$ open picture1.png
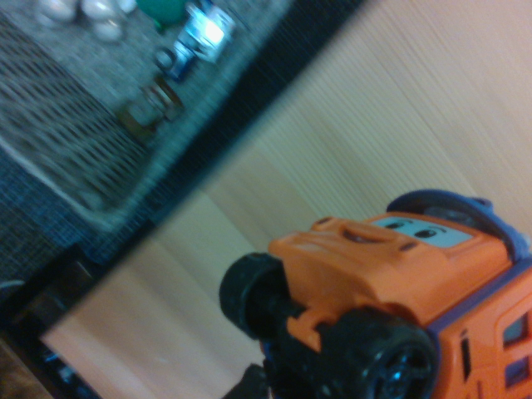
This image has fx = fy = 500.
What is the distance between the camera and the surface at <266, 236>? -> 37.5 centimeters
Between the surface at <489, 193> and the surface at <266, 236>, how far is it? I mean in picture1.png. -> 16.7 centimeters
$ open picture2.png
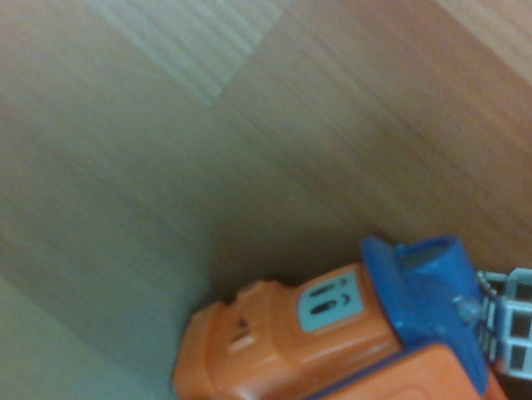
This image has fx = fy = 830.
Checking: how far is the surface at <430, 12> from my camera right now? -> 14.4 centimeters
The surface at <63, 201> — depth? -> 15.7 centimeters
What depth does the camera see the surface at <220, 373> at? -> 13.0 centimeters
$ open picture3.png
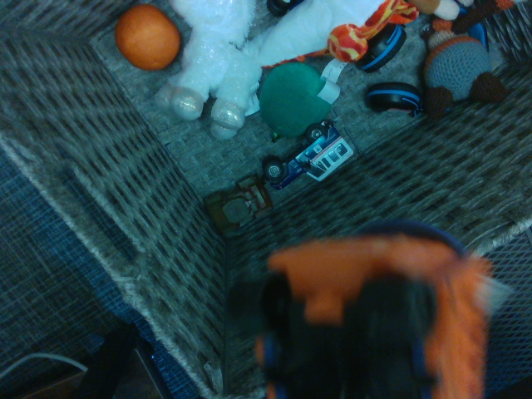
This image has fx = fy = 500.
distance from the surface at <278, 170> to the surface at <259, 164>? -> 3.2 centimeters
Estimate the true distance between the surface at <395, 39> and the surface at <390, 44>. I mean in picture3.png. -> 0.6 centimeters
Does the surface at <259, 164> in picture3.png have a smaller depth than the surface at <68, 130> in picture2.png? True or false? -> False
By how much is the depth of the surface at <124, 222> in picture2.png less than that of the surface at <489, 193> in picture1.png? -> 21.6 centimeters
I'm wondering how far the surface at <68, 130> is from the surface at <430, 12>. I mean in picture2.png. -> 6.7 centimeters
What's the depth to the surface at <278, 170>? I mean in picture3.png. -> 48.6 centimeters
